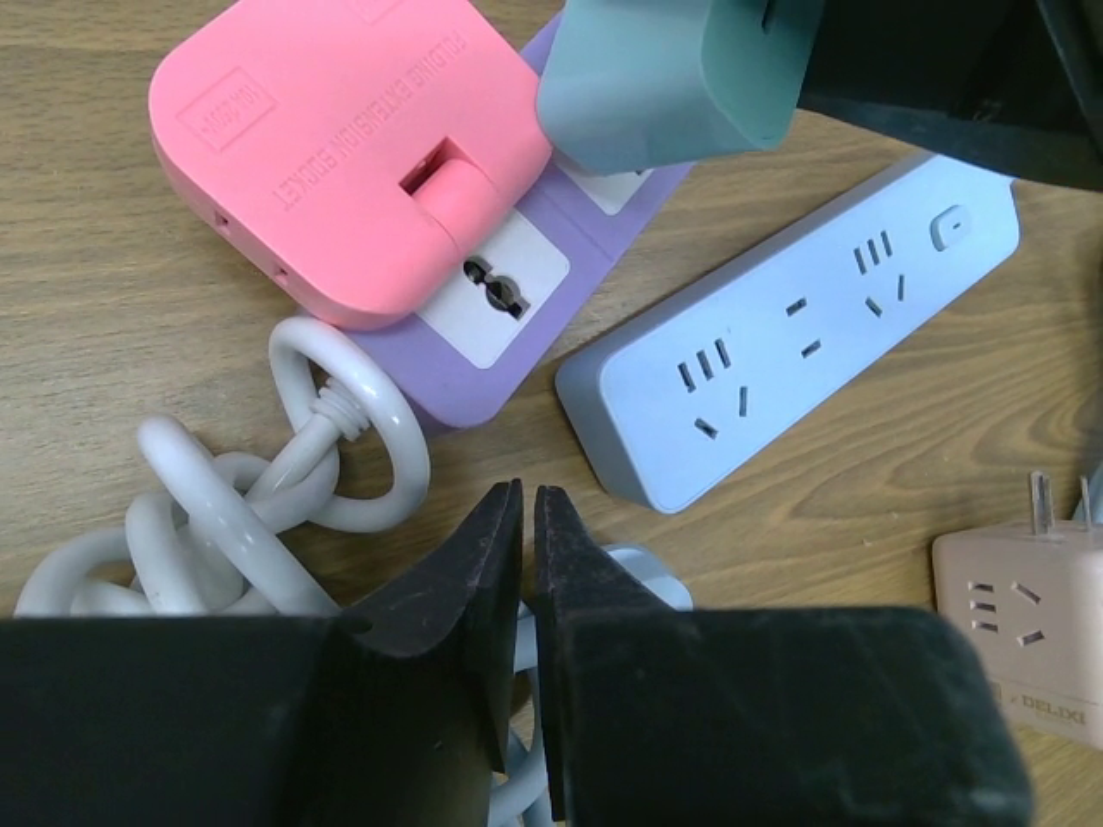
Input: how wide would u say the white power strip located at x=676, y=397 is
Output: About 45 millimeters
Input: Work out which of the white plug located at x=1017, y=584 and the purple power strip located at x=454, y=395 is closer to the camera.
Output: The purple power strip
